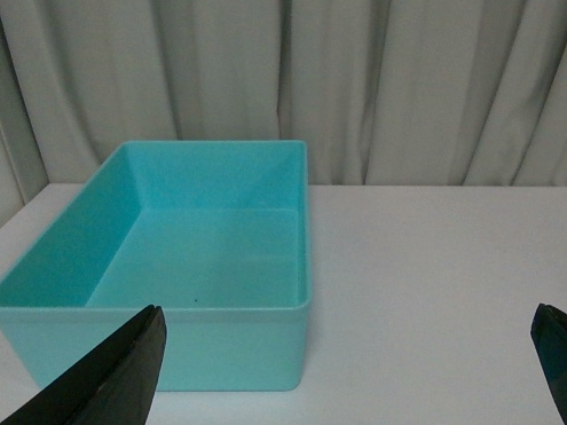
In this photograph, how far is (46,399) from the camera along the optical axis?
72mm

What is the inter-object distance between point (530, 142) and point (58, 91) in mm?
645

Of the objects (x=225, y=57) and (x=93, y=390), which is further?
(x=225, y=57)

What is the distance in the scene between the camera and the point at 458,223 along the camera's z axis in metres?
0.62

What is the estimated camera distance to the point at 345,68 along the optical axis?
1.899 ft

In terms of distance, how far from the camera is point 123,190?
581 mm

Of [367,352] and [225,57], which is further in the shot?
[225,57]

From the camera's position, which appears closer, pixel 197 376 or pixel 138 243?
pixel 197 376

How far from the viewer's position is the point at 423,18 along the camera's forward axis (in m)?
0.54

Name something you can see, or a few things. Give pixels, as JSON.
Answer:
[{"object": "bin", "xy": [211, 327]}]

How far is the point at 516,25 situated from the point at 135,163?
511mm

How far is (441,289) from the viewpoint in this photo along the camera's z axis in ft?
1.63

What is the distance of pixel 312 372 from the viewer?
0.40 metres

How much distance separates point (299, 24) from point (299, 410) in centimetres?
42.5

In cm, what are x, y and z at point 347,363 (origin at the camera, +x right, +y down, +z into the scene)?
(5.8, 13.6, 40.8)

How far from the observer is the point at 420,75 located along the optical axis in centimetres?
57.8

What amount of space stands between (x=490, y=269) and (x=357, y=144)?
241 millimetres

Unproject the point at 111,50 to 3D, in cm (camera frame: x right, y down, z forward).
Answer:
(-21.6, -20.3, 58.0)
